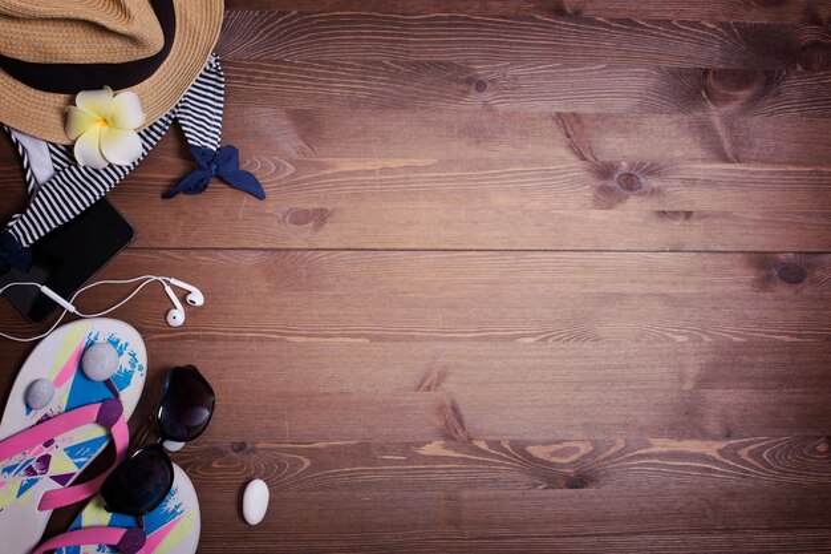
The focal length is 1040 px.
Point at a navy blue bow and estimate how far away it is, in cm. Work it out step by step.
Position in the image: (217, 169)
Edges: (165, 193), (255, 177)
Size in the image = √((255 - 165)² + (193 - 177)²) = 91 px
Real size ≈ 8.5 cm
Distance = focal length × real size / size in the image = 1040 × 8.5 / 91 = 97.1 cm
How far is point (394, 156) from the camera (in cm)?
98.9
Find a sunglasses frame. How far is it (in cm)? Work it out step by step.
Position in the image: (161, 441)
Edges: (125, 514), (199, 372)
Size in the image = √((199 - 125)² + (514 - 372)²) = 160 px
Real size ≈ 14.6 cm
Distance = focal length × real size / size in the image = 1040 × 14.6 / 160 = 94.9 cm
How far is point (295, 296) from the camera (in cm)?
97.4
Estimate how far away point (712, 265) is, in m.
0.994
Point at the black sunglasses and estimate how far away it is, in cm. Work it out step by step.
Position in the image: (153, 459)
Edges: (121, 513), (201, 373)
Size in the image = √((201 - 121)² + (513 - 373)²) = 161 px
Real size ≈ 14.3 cm
Distance = focal length × real size / size in the image = 1040 × 14.3 / 161 = 92.4 cm
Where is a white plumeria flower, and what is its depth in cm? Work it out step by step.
Position in the image: (105, 128)
Edges: (104, 88), (106, 165)
Size in the image = √((106 - 104)² + (165 - 88)²) = 77 px
Real size ≈ 6.7 cm
Distance = focal length × real size / size in the image = 1040 × 6.7 / 77 = 90.5 cm
